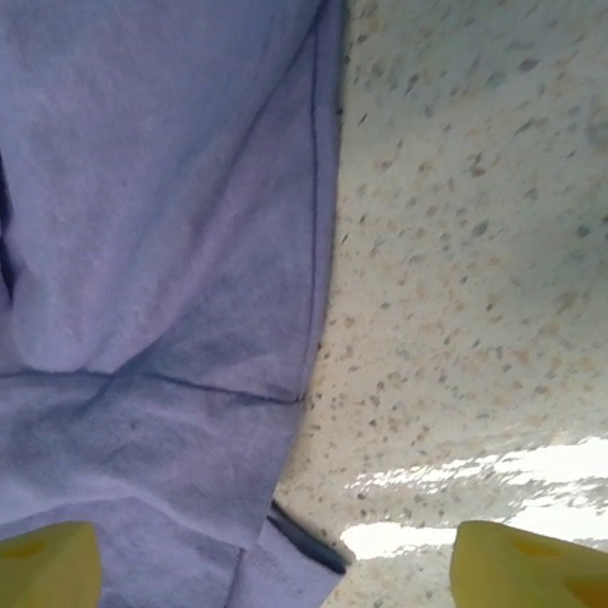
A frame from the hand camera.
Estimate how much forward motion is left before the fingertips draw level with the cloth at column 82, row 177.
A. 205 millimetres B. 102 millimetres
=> B
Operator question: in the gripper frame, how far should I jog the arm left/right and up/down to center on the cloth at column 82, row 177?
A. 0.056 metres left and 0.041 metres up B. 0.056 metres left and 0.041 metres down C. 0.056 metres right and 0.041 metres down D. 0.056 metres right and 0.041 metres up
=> A
